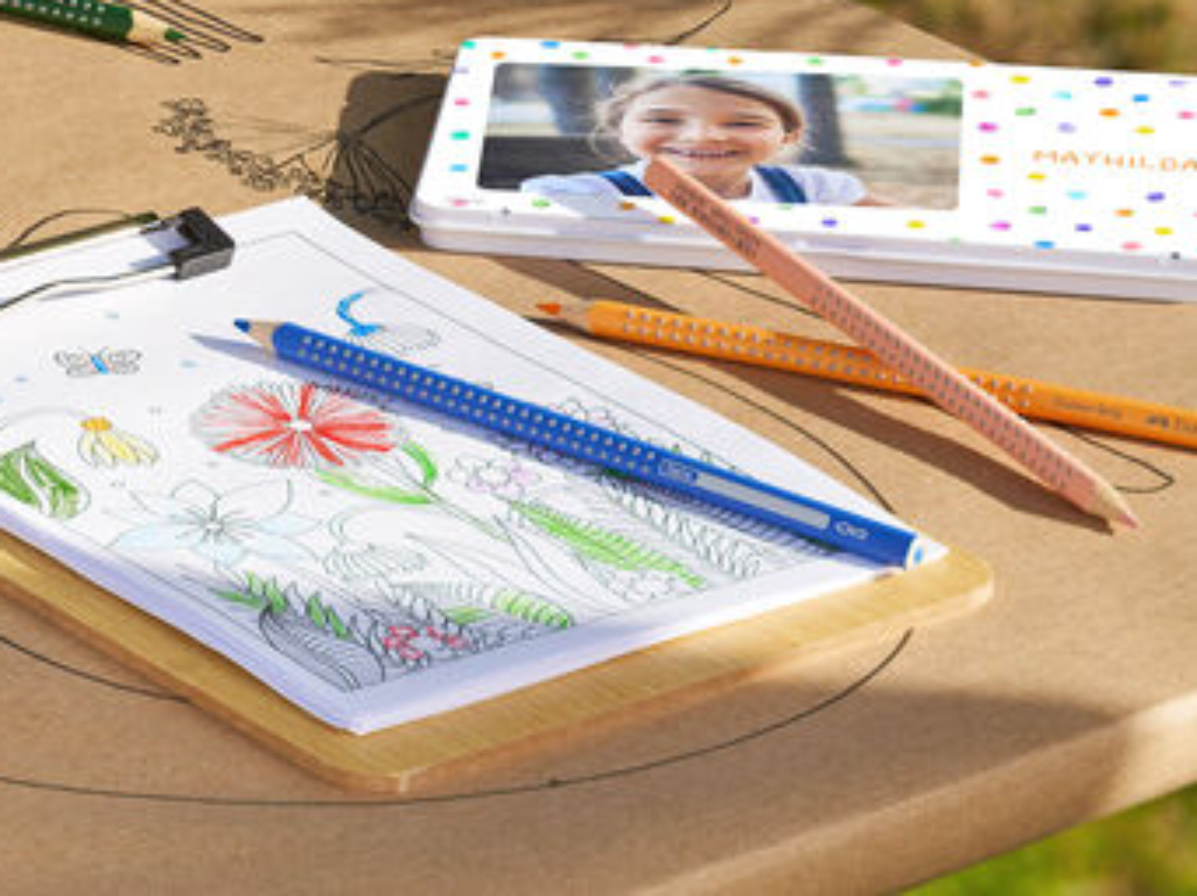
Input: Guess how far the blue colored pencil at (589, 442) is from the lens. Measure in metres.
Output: 1.076 metres
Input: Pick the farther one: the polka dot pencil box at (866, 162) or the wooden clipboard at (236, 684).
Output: the polka dot pencil box
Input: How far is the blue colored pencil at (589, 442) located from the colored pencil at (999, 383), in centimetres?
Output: 10.2 centimetres
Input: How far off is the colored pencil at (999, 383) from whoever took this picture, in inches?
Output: 44.0 inches
